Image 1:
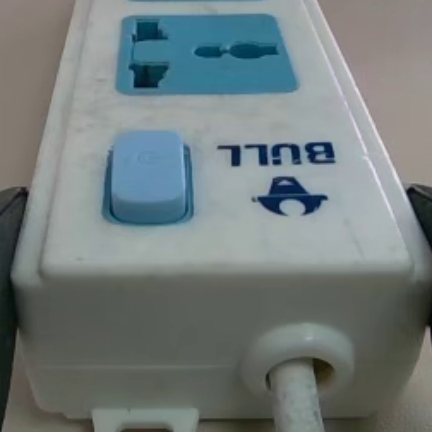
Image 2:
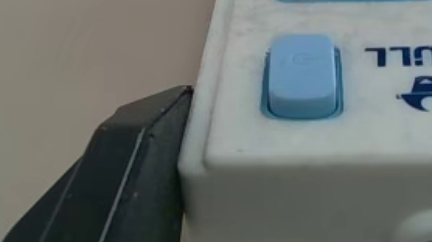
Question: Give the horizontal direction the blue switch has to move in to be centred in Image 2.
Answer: left

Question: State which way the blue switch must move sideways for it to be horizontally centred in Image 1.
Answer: right

